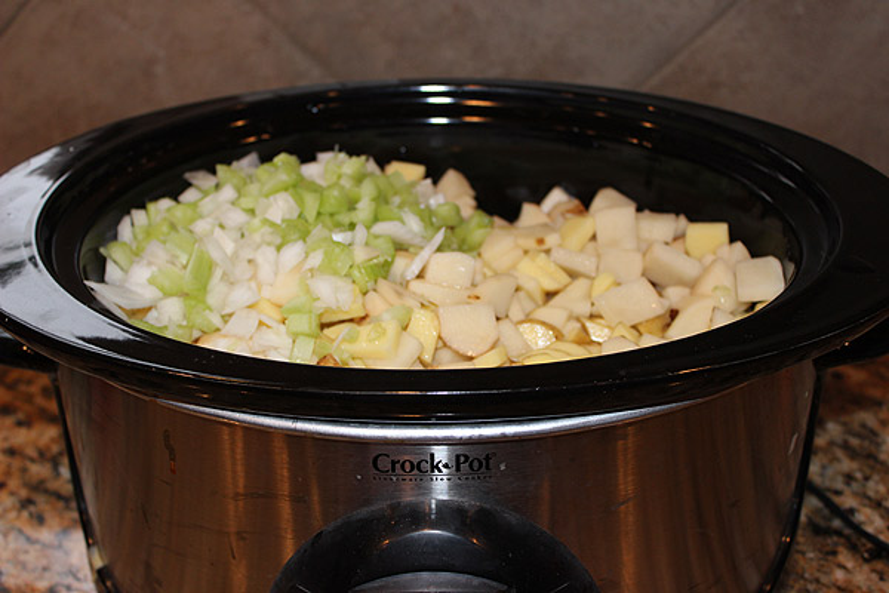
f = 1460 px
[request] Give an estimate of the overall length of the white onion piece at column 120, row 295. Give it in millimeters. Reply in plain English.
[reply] I'd say 28 millimeters.
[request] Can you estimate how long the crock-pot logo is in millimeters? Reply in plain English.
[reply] It measures roughly 39 millimeters.
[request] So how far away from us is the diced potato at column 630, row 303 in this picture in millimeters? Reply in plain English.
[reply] About 601 millimeters from the camera.
